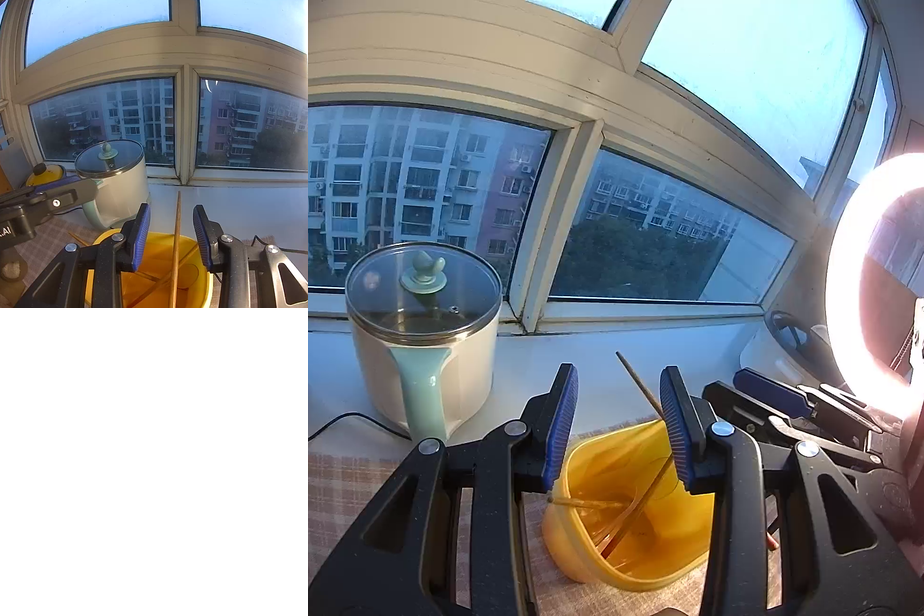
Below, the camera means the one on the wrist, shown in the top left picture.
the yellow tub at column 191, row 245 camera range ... 159 mm
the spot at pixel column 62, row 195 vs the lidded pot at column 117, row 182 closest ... the spot at pixel column 62, row 195
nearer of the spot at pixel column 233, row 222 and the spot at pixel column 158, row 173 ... the spot at pixel column 233, row 222
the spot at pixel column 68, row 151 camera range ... 589 mm
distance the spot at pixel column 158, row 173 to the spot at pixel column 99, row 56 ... 394 mm
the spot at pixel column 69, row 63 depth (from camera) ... 355 mm
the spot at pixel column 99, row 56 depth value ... 335 mm
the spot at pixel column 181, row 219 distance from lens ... 355 mm
